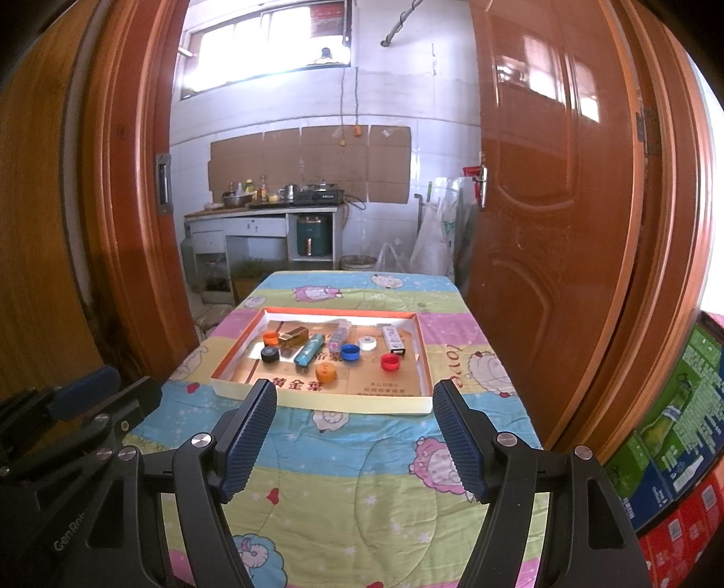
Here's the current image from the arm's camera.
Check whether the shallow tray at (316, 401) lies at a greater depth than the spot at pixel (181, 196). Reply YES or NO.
NO
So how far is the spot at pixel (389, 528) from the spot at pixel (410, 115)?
2.44 m
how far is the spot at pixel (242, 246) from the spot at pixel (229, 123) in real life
1.21 m
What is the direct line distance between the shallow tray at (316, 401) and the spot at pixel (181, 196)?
2.82 m
